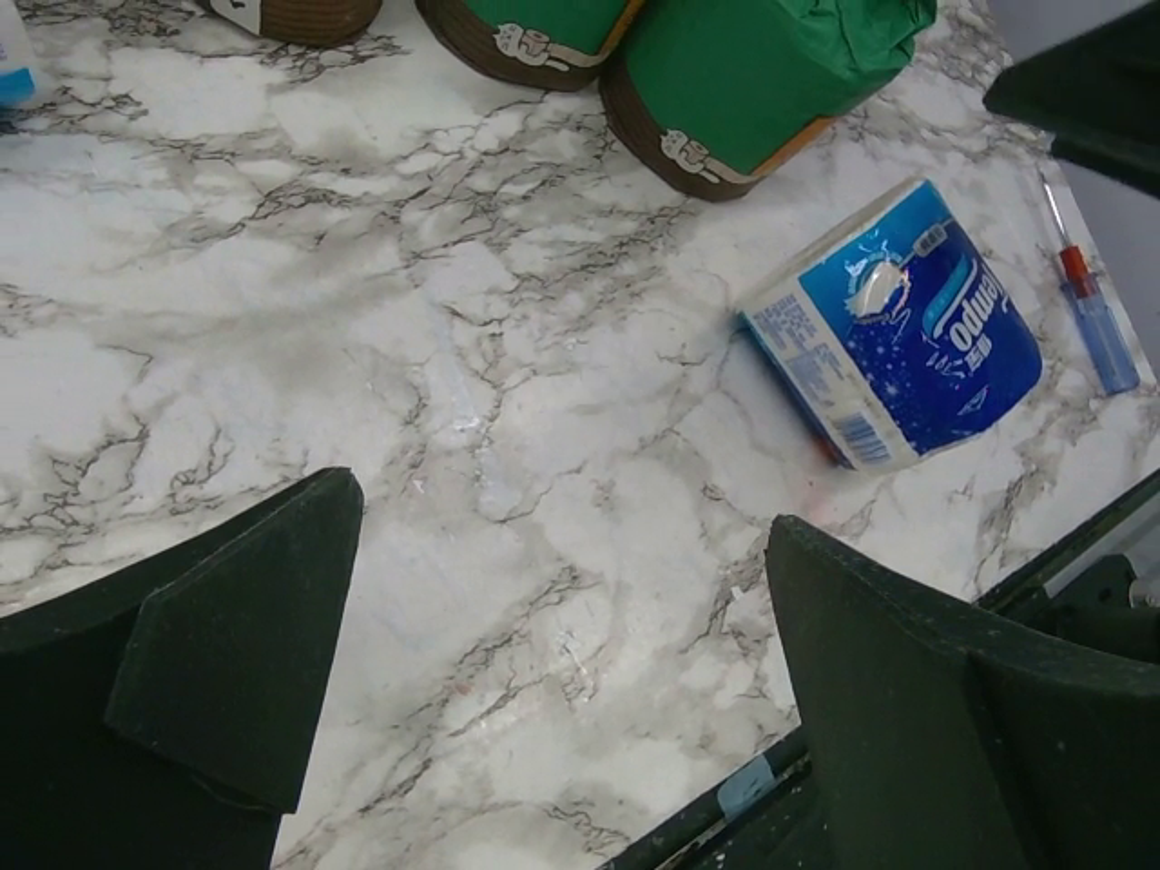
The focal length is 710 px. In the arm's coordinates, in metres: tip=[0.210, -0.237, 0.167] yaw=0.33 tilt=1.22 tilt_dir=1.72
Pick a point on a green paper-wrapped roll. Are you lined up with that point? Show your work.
Green paper-wrapped roll: pixel (718, 89)
Where the gripper would land if it went straight down: (395, 596)
Offset right in the picture ≈ 0.116 m
Offset up in the picture ≈ 0.235 m
Picture right, in the arm's axes = (cos(yaw), sin(yaw)) = (cos(0.33), sin(0.33)) = (0.946, 0.324)
Picture up, in the arm's axes = (-sin(yaw), cos(yaw)) = (-0.324, 0.946)
Move = offset right × picture right + offset up × picture up = 0.116 × (0.946, 0.324) + 0.235 × (-0.324, 0.946) = (0.034, 0.260) m
Target = tip + move = (0.210, -0.237) + (0.034, 0.260) = (0.244, 0.023) m
Distance to move = √(0.034² + 0.260²) = 0.262 m
Lined up (within 0.02 m)? 0.262 ≥ 0.02, so no
